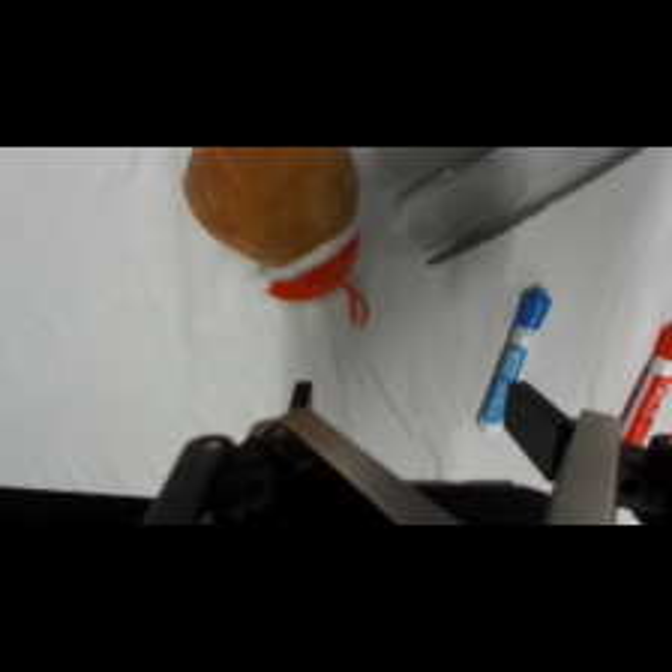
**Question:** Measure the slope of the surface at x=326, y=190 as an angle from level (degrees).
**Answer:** 40

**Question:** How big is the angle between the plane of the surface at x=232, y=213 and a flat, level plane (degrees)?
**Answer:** 17

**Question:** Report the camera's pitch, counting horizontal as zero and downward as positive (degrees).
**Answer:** 71

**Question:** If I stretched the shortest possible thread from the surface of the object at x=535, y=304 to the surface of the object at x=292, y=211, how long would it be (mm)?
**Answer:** 112

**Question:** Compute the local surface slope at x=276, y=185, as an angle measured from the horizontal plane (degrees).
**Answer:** 15

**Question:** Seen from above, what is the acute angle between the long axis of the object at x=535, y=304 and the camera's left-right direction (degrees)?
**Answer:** 79

